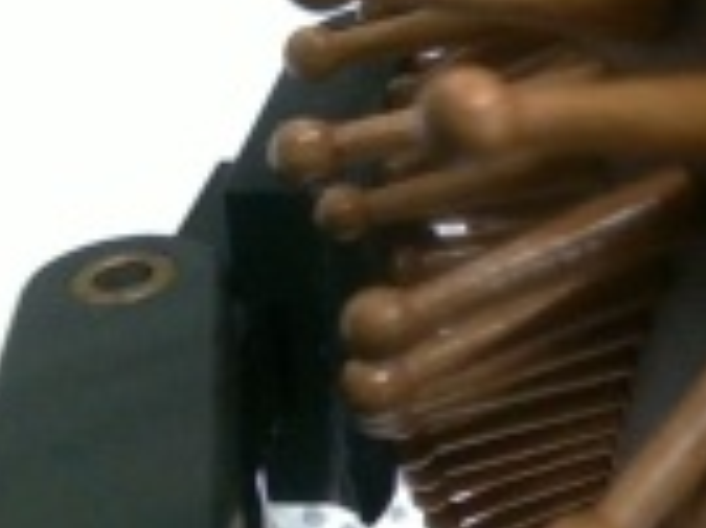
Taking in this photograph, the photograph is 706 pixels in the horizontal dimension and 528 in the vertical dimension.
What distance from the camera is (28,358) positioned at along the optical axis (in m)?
0.080

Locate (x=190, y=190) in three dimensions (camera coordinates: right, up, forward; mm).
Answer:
(-35, 17, 268)

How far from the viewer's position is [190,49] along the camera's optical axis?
29.1 cm

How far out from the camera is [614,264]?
80mm

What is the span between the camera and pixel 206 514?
0.066 meters

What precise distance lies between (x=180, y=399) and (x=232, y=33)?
235mm

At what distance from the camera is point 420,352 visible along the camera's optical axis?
0.270ft

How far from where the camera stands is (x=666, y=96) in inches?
2.62

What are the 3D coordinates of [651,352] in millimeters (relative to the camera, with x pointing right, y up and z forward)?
(24, -7, 88)

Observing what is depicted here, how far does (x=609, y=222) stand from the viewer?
3.08 inches

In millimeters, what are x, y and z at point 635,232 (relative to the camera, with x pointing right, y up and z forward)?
(20, 2, 78)

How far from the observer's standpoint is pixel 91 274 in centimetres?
8.9

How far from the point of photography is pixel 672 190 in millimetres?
77

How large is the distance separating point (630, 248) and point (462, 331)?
1.3 cm

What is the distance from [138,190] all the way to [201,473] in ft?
0.652

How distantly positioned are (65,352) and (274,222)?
23 millimetres
